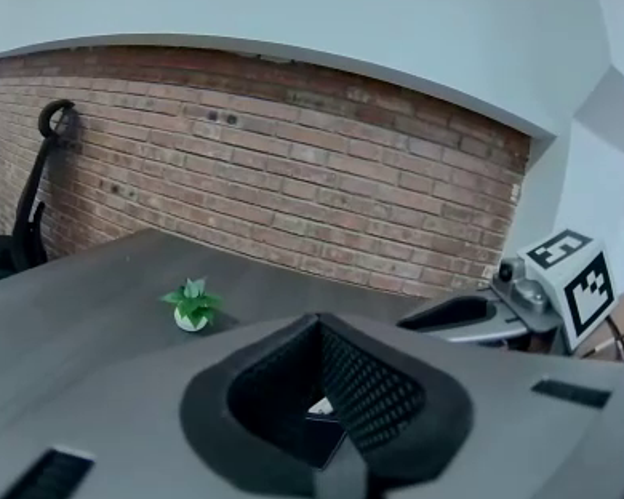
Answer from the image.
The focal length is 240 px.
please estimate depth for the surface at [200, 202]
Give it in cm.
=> Depth: 78.7 centimeters.
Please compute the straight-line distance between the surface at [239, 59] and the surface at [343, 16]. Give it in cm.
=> They're about 37.5 centimeters apart.
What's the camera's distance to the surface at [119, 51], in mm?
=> 616 millimeters, roughly.
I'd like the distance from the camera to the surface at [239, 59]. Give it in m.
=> 0.625 meters from the camera.
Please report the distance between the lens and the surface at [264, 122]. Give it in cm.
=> Close to 69.1 centimeters.
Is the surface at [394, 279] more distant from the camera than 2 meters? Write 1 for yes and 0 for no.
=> 0
